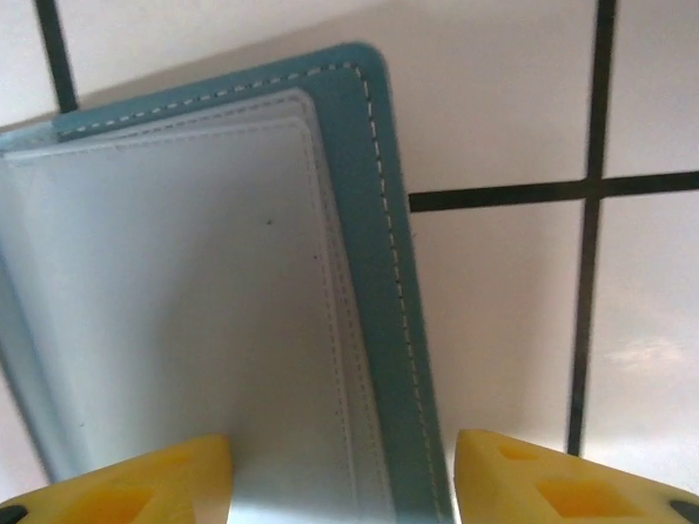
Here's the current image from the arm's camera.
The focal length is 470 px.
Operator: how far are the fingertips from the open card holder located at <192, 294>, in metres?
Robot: 0.045
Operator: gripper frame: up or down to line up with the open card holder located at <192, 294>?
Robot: up
